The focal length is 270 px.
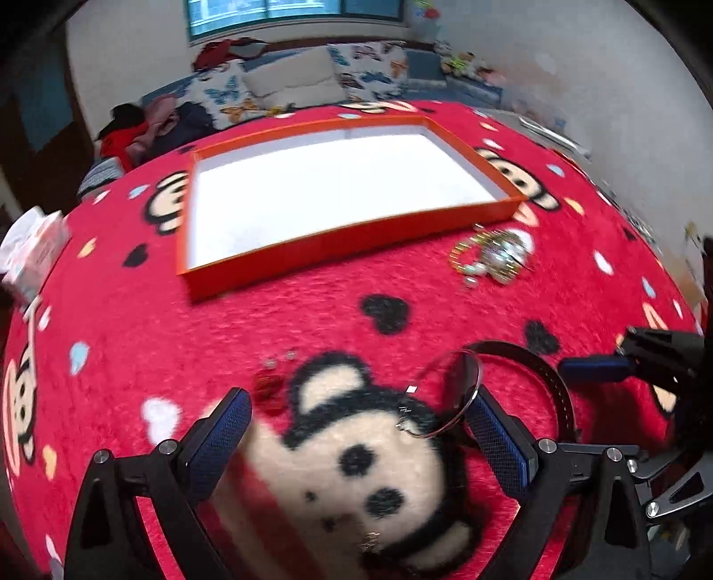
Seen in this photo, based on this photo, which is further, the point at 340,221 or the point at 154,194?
the point at 154,194

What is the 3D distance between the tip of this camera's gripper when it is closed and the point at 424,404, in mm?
41

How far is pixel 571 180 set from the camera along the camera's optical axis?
11.94 inches

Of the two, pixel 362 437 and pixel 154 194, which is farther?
pixel 154 194

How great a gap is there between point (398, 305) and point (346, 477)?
0.108 metres

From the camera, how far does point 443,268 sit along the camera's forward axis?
19.6 centimetres

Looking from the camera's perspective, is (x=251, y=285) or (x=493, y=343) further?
(x=251, y=285)

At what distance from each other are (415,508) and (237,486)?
92 millimetres

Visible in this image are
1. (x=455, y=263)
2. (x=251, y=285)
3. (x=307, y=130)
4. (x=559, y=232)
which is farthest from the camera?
(x=307, y=130)

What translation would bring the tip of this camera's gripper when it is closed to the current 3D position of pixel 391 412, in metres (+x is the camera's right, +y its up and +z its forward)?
(0.018, -0.019, 0.007)

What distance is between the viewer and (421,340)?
161 millimetres

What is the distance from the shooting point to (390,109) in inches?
15.04

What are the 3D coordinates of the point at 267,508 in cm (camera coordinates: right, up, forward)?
(-4.5, -10.0, 10.6)

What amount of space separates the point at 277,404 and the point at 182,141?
4.447ft

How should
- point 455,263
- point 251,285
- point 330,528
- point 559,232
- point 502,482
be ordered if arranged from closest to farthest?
point 502,482 → point 330,528 → point 251,285 → point 455,263 → point 559,232

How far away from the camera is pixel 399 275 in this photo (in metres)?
0.189

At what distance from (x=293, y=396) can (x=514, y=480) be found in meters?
0.113

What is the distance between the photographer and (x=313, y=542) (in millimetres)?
98

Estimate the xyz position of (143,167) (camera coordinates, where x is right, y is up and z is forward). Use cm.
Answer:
(-34.6, 23.1, 29.5)

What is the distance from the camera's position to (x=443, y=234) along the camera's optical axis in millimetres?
215

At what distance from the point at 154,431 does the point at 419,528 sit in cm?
15.9

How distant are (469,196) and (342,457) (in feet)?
0.845

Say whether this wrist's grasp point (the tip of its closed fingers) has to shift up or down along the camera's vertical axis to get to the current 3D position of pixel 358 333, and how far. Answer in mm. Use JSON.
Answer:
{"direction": "up", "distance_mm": 21}

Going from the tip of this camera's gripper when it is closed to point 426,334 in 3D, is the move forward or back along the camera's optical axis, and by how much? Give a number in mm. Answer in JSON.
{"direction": "forward", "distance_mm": 33}

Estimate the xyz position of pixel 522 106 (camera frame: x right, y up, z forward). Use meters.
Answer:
(1.101, 1.356, 1.191)

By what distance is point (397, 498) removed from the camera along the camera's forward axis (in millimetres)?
113

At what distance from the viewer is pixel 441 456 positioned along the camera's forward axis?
0.124m
